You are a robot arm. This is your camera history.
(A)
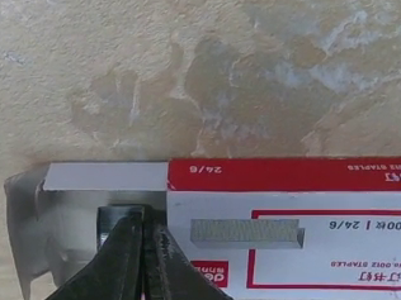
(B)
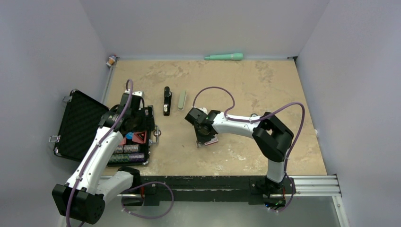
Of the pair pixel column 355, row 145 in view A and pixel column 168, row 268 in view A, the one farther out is pixel column 355, row 145 in view A.
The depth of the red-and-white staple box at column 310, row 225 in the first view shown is 138 millimetres.
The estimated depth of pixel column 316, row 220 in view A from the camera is 137 millimetres.
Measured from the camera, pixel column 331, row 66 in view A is 132 millimetres away.
